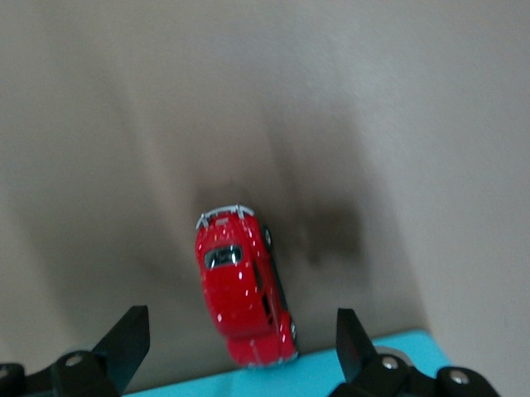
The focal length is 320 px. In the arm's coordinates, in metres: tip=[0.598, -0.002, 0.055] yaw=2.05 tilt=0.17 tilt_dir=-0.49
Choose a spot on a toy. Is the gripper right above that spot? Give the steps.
Toy: pixel (243, 289)
Going straight down, the gripper lands at: (254, 293)
Error right in the image ≈ -0.006 m
Error up in the image ≈ 0.001 m
Image right, in the arm's axes = (cos(yaw), sin(yaw)) = (cos(2.05), sin(2.05)) = (-0.461, 0.887)
Image up, in the arm's axes = (-sin(yaw), cos(yaw)) = (-0.887, -0.461)
Move = error right × image right + error up × image up = -0.006 × (-0.461, 0.887) + 0.001 × (-0.887, -0.461) = (0.002, -0.006) m
New position = tip + move = (0.598, -0.002) + (0.002, -0.006) = (0.600, -0.008) m
Distance to move = √(0.002² + (-0.006)²) = 0.006 m
Lined up (within 0.02 m)? 0.006 < 0.02, so yes
